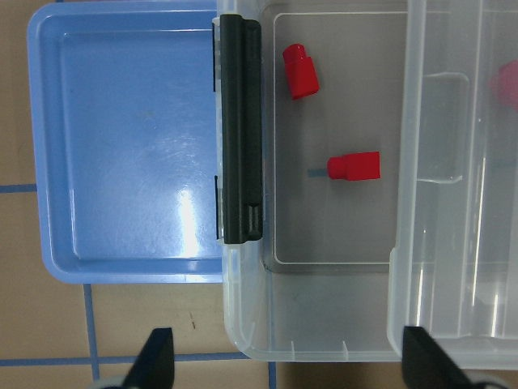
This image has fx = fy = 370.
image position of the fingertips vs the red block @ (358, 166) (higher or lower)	lower
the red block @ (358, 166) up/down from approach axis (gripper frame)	up by 0.063m
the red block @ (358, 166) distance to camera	0.430m
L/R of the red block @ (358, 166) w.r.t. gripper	right
